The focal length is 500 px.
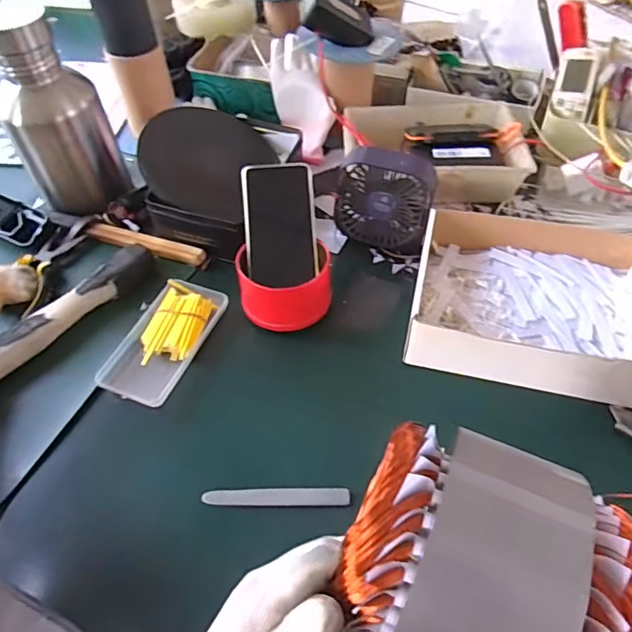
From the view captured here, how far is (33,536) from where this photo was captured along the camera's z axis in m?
0.434

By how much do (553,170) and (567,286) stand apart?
242 millimetres

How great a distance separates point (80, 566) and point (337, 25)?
71.9cm

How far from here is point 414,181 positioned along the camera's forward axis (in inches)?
23.34

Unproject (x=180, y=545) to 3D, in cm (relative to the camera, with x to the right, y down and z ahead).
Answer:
(-11.9, 20.1, 43.7)

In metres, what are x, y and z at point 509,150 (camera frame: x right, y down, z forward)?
(0.271, -0.232, 0.696)

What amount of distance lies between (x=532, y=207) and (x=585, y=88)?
0.607 ft

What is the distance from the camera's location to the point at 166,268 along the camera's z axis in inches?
24.21

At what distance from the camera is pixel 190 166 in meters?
0.658

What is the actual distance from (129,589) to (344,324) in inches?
13.06

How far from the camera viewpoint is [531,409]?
0.494m

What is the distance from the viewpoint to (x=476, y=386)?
509 mm

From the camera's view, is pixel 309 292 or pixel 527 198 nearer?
pixel 309 292

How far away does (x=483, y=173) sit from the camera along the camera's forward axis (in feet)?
2.140

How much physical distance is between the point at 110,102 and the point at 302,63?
0.485 meters

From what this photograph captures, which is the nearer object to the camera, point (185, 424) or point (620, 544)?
point (620, 544)

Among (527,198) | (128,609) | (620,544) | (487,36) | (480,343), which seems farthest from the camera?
(487,36)

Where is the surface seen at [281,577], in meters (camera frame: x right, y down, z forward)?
(-0.020, 0.150, 0.285)

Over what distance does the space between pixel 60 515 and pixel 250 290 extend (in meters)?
0.279

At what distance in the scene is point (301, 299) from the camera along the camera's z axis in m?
0.538

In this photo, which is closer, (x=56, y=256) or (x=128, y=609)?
(x=128, y=609)

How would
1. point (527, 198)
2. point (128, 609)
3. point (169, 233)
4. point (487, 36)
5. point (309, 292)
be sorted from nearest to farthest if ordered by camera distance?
point (128, 609)
point (309, 292)
point (169, 233)
point (527, 198)
point (487, 36)

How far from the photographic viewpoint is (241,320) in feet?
1.869
